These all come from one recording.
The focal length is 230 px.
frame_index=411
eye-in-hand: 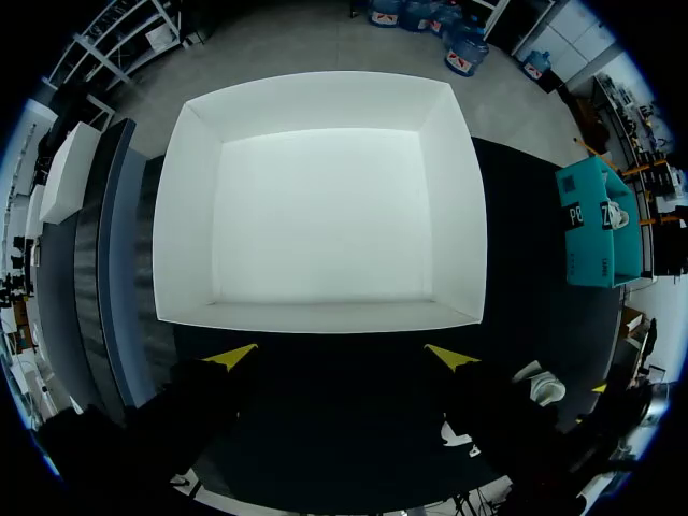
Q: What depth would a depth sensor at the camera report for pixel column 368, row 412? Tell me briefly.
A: 0.347 m.
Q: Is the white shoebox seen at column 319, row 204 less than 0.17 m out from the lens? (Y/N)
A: N
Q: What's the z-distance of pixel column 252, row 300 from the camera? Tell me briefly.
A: Roughly 0.344 m from the viewpoint.
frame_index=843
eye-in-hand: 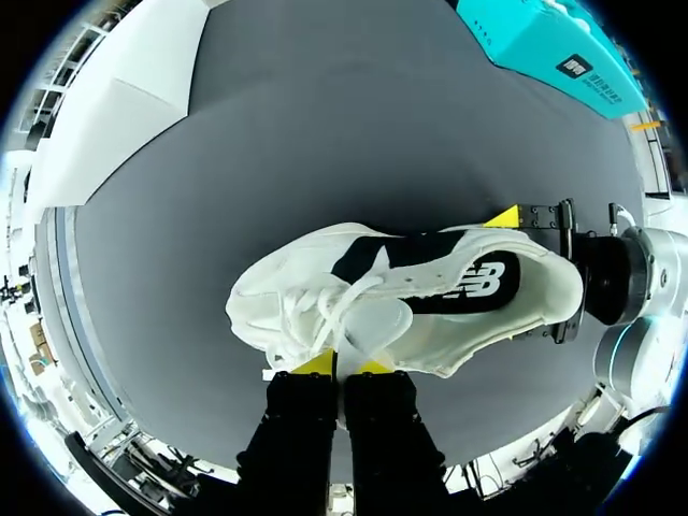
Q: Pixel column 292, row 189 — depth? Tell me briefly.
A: That's 0.205 m.
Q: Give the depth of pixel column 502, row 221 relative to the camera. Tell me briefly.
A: 0.160 m from the camera.
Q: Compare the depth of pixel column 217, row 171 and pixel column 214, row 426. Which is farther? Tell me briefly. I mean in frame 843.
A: Pixel column 214, row 426 sits farther back.
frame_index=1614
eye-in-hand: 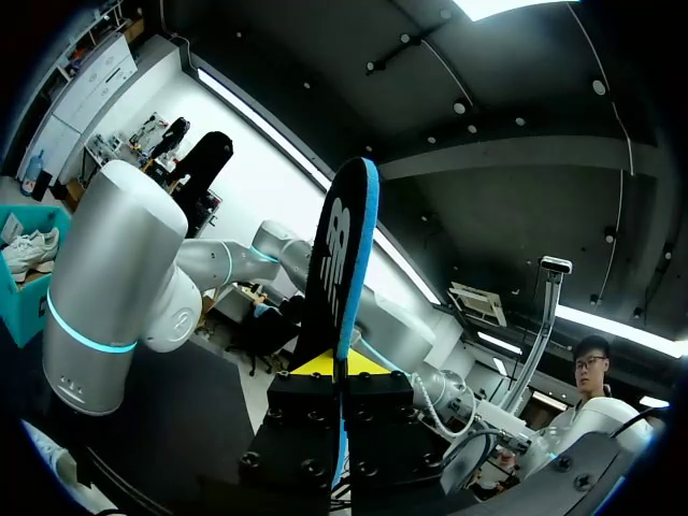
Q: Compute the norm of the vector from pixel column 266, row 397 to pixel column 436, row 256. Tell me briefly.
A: Around 3.689 m, point to point.
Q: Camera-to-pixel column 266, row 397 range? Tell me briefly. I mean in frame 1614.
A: Close to 2.003 m.
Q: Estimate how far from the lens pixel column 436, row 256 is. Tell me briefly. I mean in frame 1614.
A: The depth is 4.090 m.
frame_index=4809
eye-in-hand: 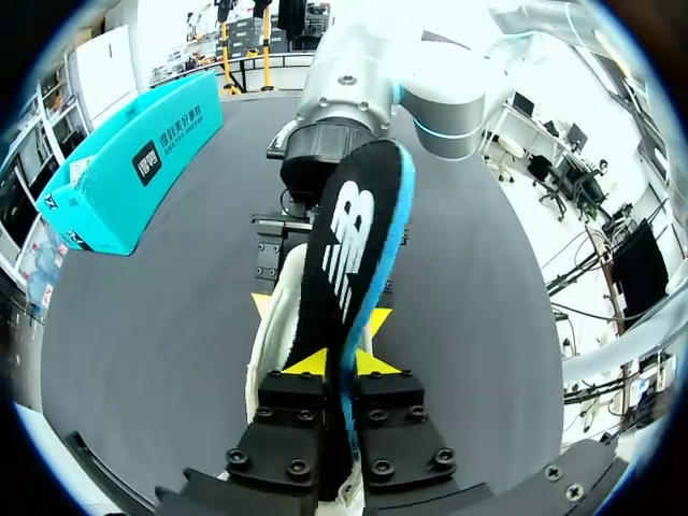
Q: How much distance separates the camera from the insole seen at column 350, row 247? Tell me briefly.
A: It's about 0.093 m away.
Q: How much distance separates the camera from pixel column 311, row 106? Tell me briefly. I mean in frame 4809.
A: Roughly 0.166 m from the viewpoint.
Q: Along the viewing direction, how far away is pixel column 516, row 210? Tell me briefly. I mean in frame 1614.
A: Its depth is about 2.052 m.
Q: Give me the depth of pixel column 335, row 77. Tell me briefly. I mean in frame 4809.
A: 0.154 m or so.
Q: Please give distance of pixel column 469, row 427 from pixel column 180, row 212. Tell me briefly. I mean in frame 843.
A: approx 0.514 m
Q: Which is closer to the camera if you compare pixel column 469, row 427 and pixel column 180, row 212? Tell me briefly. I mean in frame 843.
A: Pixel column 180, row 212.
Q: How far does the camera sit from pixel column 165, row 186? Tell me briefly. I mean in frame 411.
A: Somewhere near 0.211 m.
